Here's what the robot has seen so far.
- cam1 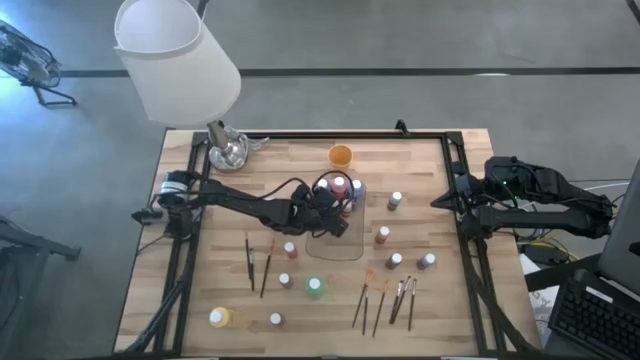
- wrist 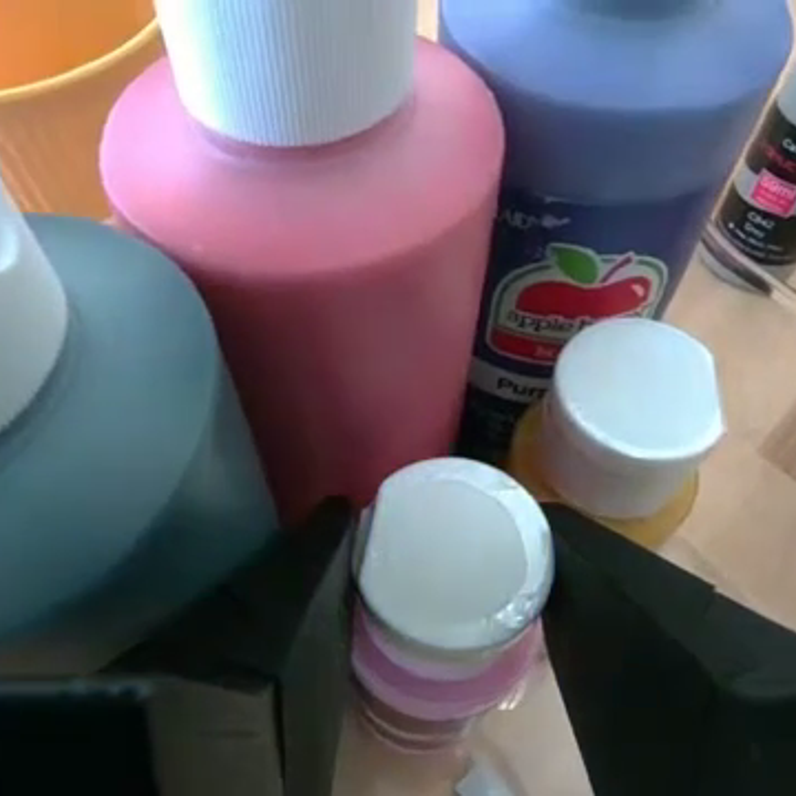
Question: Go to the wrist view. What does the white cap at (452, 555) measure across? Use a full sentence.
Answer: From the image, the width of the white cap at (452, 555) is estimated at 0.024 m.

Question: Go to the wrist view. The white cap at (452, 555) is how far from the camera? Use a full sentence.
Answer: The distance from the camera to the white cap at (452, 555) comes out to 0.092 m.

